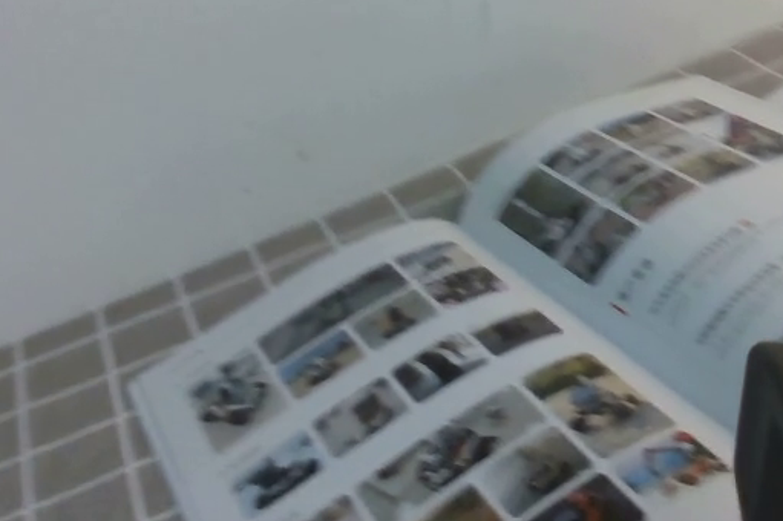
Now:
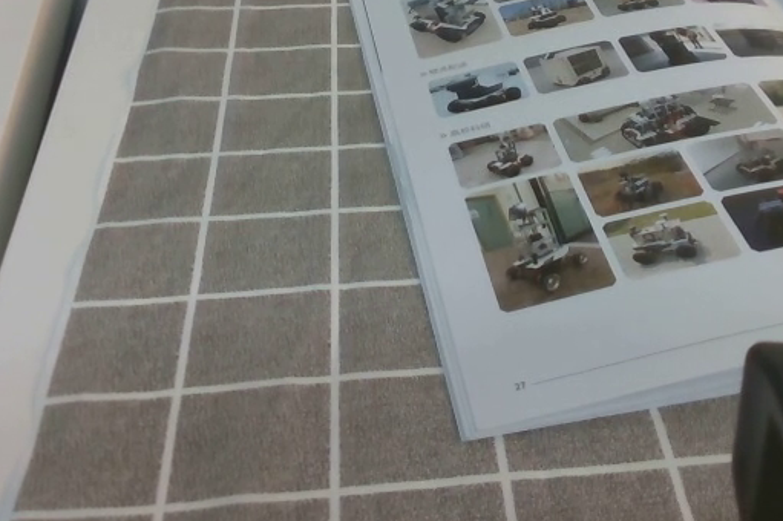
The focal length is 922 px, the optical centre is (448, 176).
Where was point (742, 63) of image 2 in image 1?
[502, 362]
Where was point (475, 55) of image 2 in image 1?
[268, 434]
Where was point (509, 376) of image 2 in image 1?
out of view
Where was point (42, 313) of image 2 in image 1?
out of view
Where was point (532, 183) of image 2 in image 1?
out of view
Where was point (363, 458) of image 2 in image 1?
out of view
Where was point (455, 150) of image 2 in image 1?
out of view
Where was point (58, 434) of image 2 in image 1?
out of view
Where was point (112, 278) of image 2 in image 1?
out of view
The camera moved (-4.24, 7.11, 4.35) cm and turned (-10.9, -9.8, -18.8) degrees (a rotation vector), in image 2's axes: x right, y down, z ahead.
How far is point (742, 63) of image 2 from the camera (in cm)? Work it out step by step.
Match in image 1: (502, 362)
Lens distortion: small
Without the rotation = (502, 362) rotated by (10.9, 9.8, 18.8) degrees = (623, 222)
Shift in y = 222 − 63 = 159 px
Pixels from centre = 222 − 176 = 46 px
Depth = (focal length × move down − pixels from centre × move ahead) ÷ shift = (922 × 7.11 − 46 × 4.35) ÷ 159 = (6555.42 − 200.1) ÷ 159 = 6355.32 ÷ 159 = 40.0 cm
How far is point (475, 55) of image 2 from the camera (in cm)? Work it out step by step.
Match in image 1: (268, 434)
Lens distortion: small
Without the rotation = (268, 434) rotated by (10.9, 9.8, 18.8) degrees = (387, 209)
Shift in y = 209 − 55 = 154 px
Pixels from centre = 209 − 176 = 33 px
Depth = (focal length × move down − pixels from centre × move ahead) ÷ shift = (922 × 7.11 − 33 × 4.35) ÷ 154 = (6555.42 − 143.55) ÷ 154 = 6411.87 ÷ 154 = 41.6 cm
